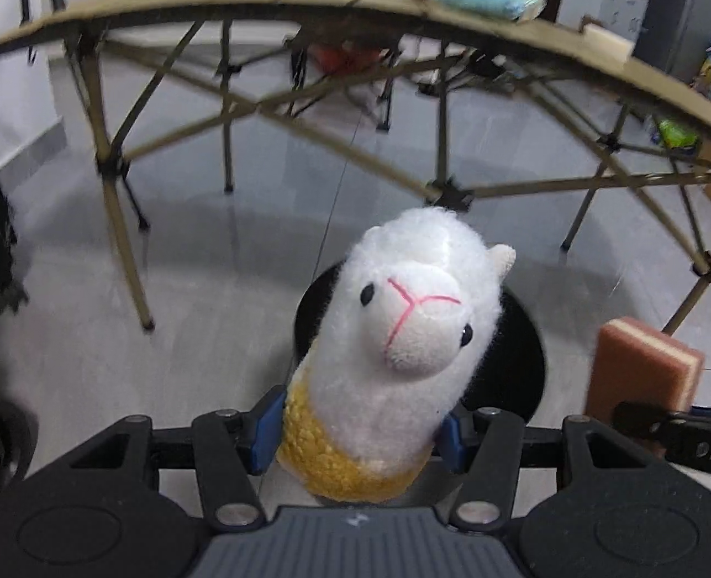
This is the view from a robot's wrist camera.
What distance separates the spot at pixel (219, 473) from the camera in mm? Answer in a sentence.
The spot at pixel (219, 473) is at a depth of 73 millimeters.
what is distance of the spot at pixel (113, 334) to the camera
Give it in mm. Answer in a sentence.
The camera sees the spot at pixel (113, 334) at a depth of 611 millimeters.
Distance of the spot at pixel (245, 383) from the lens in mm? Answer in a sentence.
The depth at the spot at pixel (245, 383) is 587 millimeters.
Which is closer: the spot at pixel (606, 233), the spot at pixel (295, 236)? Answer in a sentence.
Of the spot at pixel (606, 233) and the spot at pixel (295, 236), the one in front from the camera's view is the spot at pixel (295, 236).
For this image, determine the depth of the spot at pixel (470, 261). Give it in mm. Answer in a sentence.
The spot at pixel (470, 261) lies at roughly 110 millimeters from the camera.
